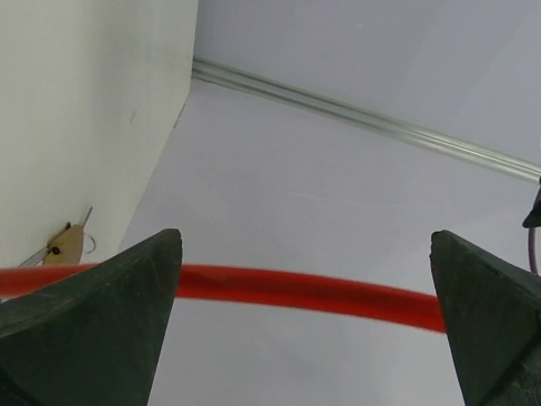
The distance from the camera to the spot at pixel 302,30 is 78.3 cm.
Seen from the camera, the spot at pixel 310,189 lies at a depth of 78.9 cm.
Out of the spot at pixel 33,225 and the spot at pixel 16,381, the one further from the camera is the spot at pixel 33,225.
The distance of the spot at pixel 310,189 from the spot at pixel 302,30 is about 29.1 cm.
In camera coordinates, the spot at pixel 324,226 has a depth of 74.8 cm.
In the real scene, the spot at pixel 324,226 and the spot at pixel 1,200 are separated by 52.6 cm, point to point.
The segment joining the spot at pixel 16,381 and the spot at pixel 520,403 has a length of 9.2 cm.
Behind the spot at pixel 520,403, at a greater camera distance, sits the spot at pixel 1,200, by 21.5 cm.
